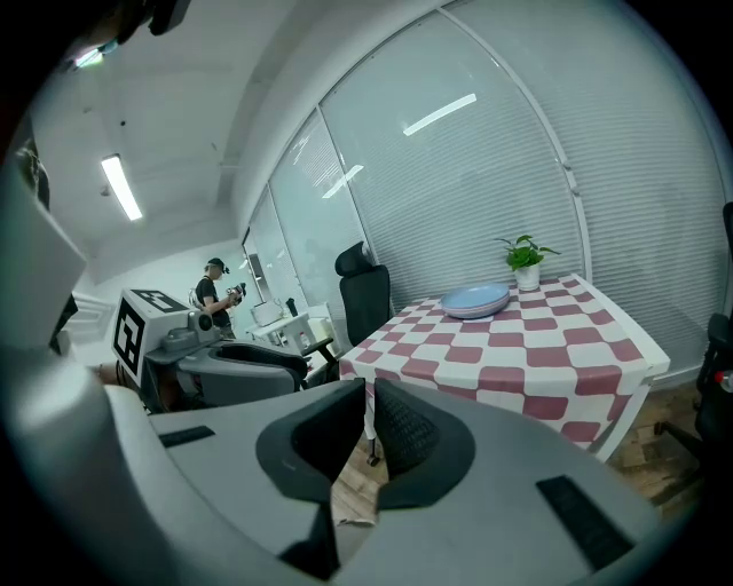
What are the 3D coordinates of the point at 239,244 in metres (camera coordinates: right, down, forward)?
(-2.649, -0.996, 3.039)

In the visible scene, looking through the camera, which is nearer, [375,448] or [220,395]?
[220,395]

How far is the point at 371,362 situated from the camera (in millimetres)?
483

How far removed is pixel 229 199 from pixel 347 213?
353.1cm

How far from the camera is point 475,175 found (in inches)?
24.39

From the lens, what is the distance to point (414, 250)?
94.9cm

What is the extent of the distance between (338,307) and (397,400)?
4.867 ft

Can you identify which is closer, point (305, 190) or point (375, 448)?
point (375, 448)

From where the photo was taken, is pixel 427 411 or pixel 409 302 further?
pixel 409 302

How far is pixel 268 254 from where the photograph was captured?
2.210 m

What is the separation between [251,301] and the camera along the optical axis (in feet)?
10.254

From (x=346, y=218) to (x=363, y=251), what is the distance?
27.7 cm

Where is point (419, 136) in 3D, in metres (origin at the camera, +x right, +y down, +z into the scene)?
(0.265, -0.799, 0.689)

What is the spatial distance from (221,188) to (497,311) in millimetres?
4257

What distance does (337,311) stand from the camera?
5.154 feet

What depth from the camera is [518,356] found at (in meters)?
0.276

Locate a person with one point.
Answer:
(219, 292)

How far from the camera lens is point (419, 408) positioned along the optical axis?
6.8 cm
